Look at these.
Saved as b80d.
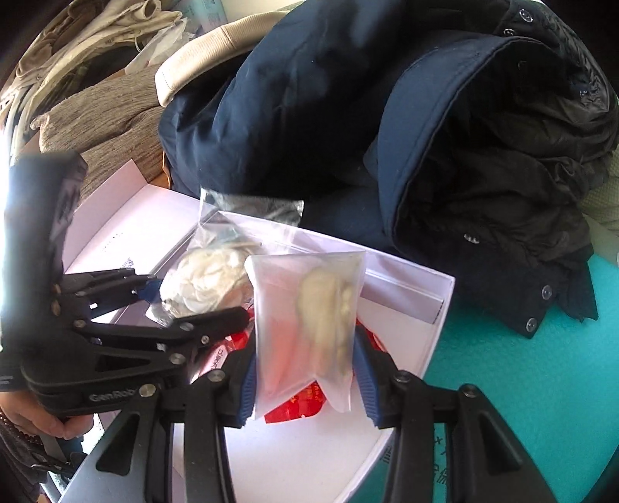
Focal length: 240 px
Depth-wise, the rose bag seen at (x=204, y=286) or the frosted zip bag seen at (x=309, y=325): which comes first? The frosted zip bag
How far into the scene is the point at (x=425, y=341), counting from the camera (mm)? Approximately 151 mm
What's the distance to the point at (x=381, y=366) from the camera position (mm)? Approximately 83 mm
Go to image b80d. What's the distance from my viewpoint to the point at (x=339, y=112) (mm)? Approximately 135 mm
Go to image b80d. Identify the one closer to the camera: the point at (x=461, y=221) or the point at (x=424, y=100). The point at (x=424, y=100)
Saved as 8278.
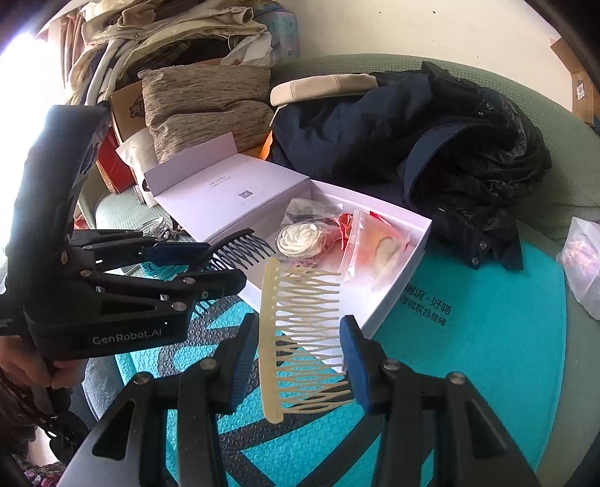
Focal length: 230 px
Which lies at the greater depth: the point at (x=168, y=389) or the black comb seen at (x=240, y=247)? The black comb seen at (x=240, y=247)
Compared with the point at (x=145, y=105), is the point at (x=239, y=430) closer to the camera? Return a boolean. True
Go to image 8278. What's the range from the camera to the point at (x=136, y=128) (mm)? Approximately 447 mm
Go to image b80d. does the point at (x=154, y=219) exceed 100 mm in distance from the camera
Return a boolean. True
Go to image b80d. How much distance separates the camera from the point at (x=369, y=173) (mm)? Approximately 167 mm
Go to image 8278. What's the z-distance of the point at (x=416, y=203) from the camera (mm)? Approximately 287 mm
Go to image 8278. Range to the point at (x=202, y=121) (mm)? Approximately 421 mm
